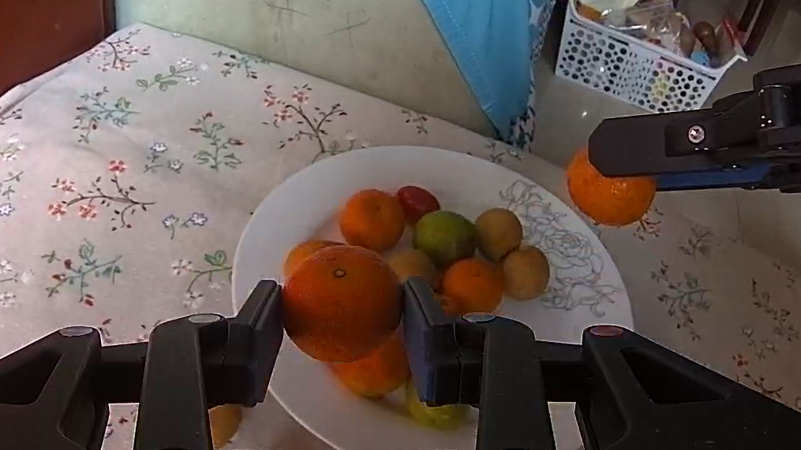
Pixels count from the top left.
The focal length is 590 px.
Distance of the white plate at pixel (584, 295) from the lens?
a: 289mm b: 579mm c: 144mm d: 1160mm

a

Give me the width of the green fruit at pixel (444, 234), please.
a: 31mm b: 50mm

a

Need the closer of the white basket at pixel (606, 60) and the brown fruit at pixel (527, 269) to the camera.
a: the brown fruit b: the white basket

a

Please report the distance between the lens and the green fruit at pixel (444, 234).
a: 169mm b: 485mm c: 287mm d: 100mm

c

